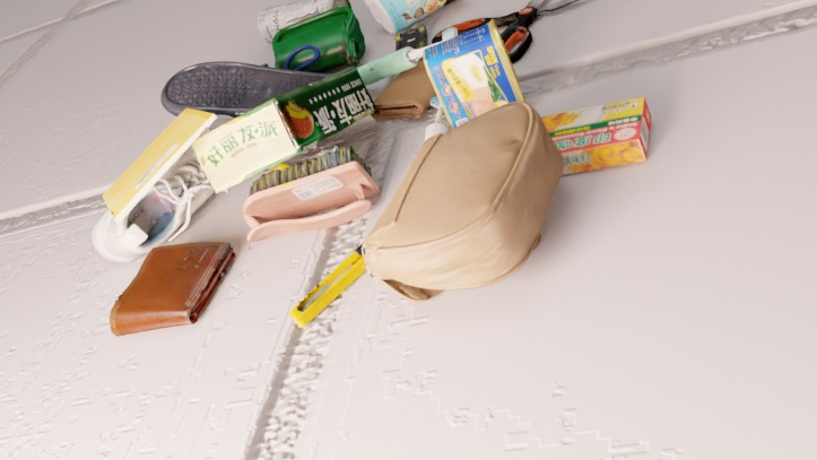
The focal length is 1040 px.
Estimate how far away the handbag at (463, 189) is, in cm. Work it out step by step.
Edges: (530, 105), (414, 300)
Actual size across the line of sight ≈ 19.7 cm
Apparent size = √((530 - 414)² + (300 - 105)²) = 227 px
Distance = focal length · actual size / apparent size = 1040 · 19.7 / 227 = 90.3 cm
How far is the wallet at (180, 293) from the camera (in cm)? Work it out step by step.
Edges: (112, 332), (232, 245)
Actual size across the line of sight ≈ 15.1 cm
Apparent size = √((232 - 112)² + (332 - 245)²) = 148 px
Distance = focal length · actual size / apparent size = 1040 · 15.1 / 148 = 106.1 cm
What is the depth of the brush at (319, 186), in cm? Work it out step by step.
Edges: (244, 219), (370, 173)
Actual size across the line of sight ≈ 14.0 cm
Apparent size = √((370 - 244)² + (219 - 173)²) = 134 px
Distance = focal length · actual size / apparent size = 1040 · 14.0 / 134 = 108.7 cm
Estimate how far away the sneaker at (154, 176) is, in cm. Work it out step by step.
Edges: (218, 116), (93, 247)
Actual size across the line of sight ≈ 21.0 cm
Apparent size = √((218 - 93)² + (247 - 116)²) = 181 px
Distance = focal length · actual size / apparent size = 1040 · 21.0 / 181 = 120.7 cm
